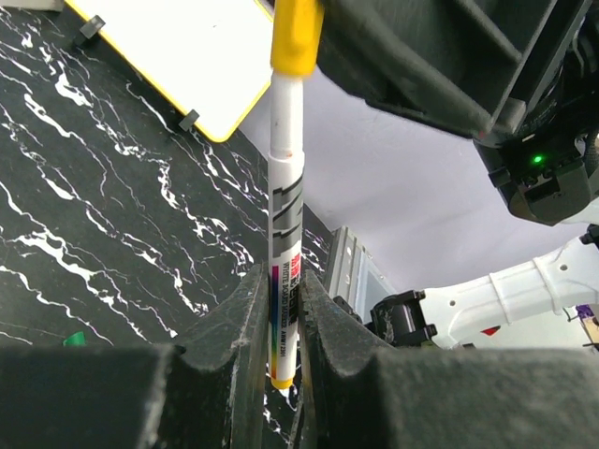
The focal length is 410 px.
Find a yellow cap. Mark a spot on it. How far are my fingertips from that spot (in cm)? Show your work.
Where the fingertips would meet: at (283, 279), depth ≈ 14.9 cm
Yellow cap: at (294, 36), depth ≈ 8.8 cm
Ahead = object depth - fingertip depth = 8.8 - 14.9 = -6.1 cm
Right of the fingertips ≈ 0.3 cm
Down from the fingertips ≈ -6.1 cm
Total distance = √(ahead² + right² + down²) = √((-6.1)² + 0.3² + (-6.1)²) = 8.6 cm
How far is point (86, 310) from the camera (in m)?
0.328
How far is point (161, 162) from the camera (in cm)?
48.2
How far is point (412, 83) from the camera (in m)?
0.114
